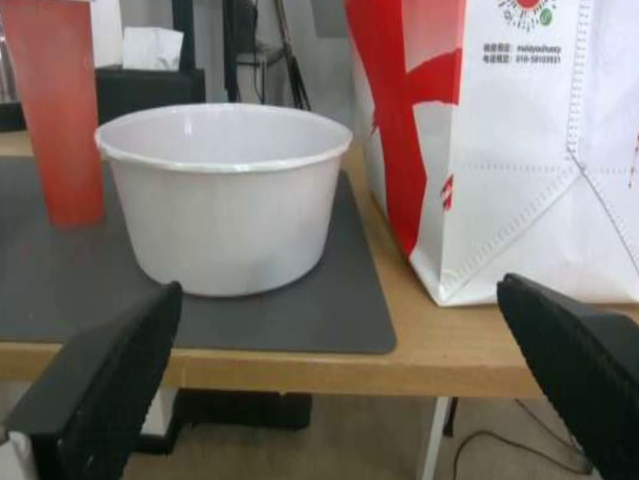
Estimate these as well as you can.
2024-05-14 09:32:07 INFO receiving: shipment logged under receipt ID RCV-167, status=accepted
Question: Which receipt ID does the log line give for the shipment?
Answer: The shipment was logged under receipt ID RCV-167.

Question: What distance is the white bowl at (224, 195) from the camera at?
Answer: ~28.4 cm

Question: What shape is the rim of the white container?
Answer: Round

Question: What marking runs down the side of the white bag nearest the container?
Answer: It has bold red brushstroke-like shapes on it.

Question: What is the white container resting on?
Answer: A dark grey mat on a wooden table

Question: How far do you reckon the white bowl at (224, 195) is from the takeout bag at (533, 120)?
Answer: ~24.5 cm

